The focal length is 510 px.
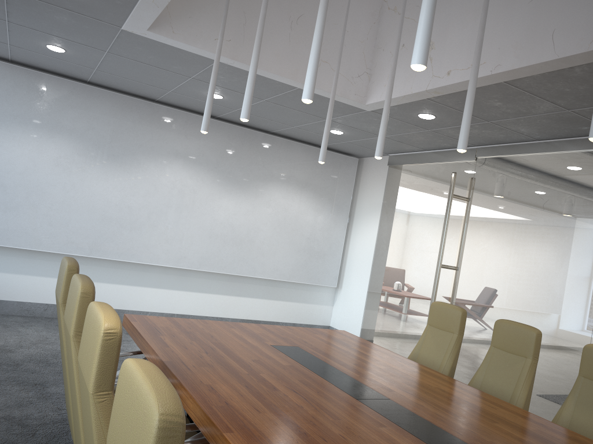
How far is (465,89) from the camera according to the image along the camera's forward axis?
196 inches

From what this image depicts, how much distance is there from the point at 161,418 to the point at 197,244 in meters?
7.36

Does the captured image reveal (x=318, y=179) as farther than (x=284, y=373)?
Yes

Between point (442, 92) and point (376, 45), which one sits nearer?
point (442, 92)

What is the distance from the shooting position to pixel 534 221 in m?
6.35

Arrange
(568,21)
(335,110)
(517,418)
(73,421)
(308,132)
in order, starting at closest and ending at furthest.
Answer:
(73,421) < (517,418) < (568,21) < (335,110) < (308,132)

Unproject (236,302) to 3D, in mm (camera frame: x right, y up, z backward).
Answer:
(-1044, -1407, -8947)

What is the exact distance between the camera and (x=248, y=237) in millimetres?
8754

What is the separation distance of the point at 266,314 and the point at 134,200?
3.11m

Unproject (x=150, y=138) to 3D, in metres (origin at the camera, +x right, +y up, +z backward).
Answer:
(-2.24, 1.28, -7.88)

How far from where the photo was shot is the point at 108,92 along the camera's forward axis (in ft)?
24.8

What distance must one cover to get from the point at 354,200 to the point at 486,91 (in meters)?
5.01

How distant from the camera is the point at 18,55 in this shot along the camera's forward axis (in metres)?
6.69

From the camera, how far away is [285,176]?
9.02m

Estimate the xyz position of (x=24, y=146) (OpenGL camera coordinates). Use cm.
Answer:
(-376, 104, -709)

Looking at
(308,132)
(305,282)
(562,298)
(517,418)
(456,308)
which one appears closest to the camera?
(517,418)

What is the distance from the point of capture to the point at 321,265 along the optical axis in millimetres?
9486

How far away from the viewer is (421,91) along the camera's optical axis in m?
5.28

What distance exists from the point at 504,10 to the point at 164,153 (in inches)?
208

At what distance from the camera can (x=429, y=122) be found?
6.49 m

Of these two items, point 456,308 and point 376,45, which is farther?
point 376,45

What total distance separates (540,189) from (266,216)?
4.37 metres

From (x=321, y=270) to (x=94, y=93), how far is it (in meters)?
4.82
